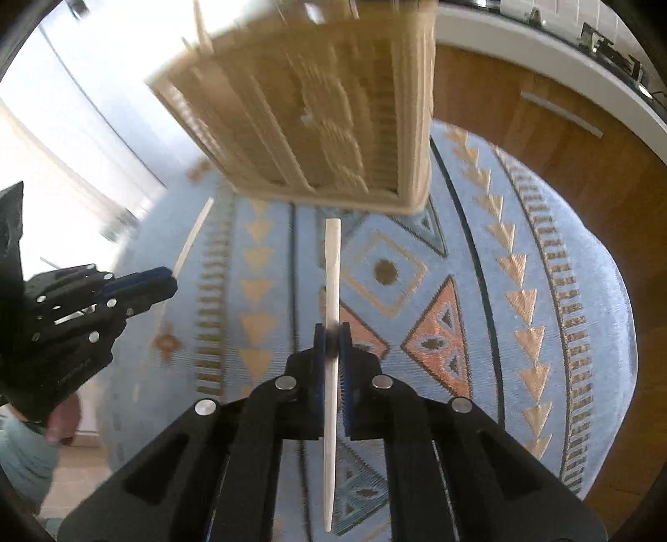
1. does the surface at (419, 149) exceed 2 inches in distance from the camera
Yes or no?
Yes
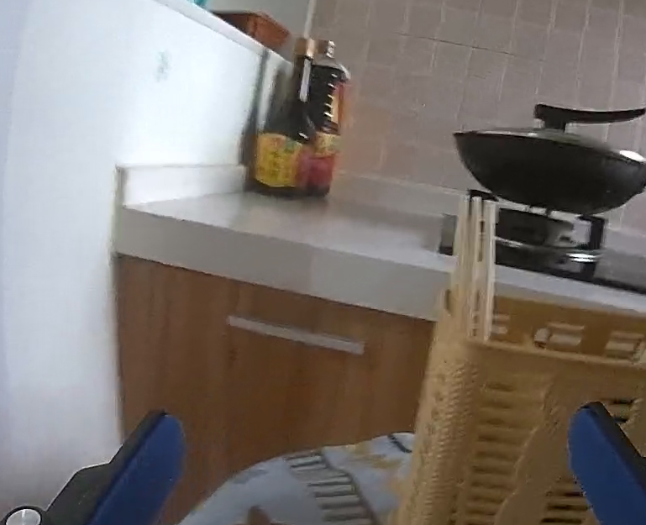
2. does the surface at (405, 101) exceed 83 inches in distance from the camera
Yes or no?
No
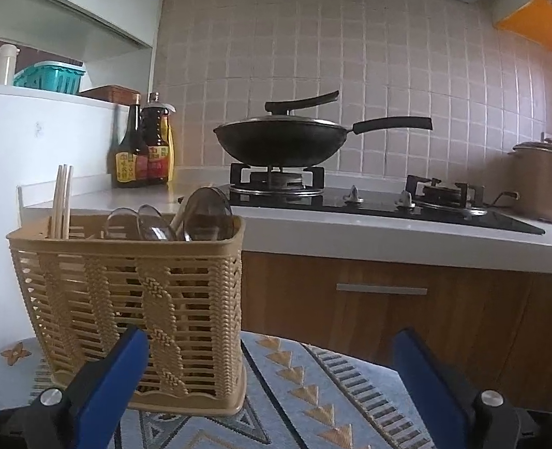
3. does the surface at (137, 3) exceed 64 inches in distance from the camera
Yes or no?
No
